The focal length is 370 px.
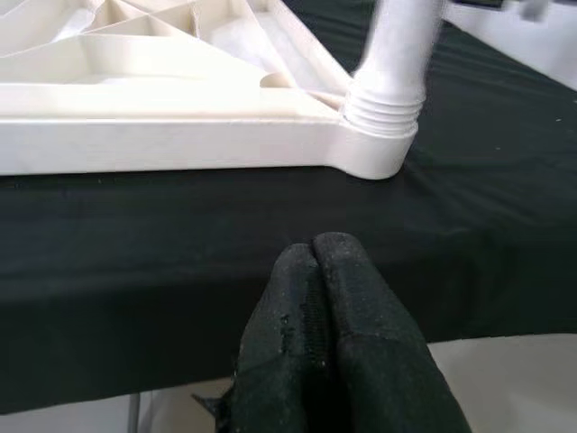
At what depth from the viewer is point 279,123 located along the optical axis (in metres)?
0.22

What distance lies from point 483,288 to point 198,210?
18.6 centimetres

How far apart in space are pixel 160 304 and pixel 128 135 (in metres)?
0.09

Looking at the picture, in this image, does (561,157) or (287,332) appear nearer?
(287,332)

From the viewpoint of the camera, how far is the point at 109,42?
287 mm

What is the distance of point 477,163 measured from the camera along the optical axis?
276mm

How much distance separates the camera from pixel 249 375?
0.06 meters

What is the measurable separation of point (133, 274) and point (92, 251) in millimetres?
24

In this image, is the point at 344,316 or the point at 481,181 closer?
the point at 344,316

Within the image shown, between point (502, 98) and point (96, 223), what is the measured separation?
40.4 centimetres

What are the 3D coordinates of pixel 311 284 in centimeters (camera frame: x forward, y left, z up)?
(7.3, -0.3, -1.4)

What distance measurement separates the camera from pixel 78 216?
190mm

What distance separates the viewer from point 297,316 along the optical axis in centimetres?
6.5

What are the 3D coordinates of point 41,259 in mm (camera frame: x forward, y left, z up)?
(170, 118, -22)

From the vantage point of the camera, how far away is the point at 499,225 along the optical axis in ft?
0.77

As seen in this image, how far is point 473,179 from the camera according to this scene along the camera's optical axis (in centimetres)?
25.8

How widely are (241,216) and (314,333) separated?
14.7 centimetres

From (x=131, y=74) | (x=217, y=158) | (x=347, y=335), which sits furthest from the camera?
(x=131, y=74)

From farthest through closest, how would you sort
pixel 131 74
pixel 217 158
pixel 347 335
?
pixel 131 74 → pixel 217 158 → pixel 347 335

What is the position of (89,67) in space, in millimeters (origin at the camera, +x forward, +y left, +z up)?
(291, 163, 115)

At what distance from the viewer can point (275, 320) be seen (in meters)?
0.07

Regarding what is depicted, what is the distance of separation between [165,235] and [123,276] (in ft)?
0.09
